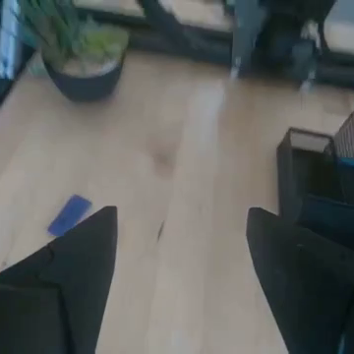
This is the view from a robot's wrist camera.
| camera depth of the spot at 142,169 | 36 centimeters |
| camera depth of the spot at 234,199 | 36 centimeters |
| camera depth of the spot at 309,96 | 47 centimeters |
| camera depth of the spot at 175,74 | 46 centimeters |
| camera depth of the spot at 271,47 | 46 centimeters |
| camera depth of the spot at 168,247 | 32 centimeters |
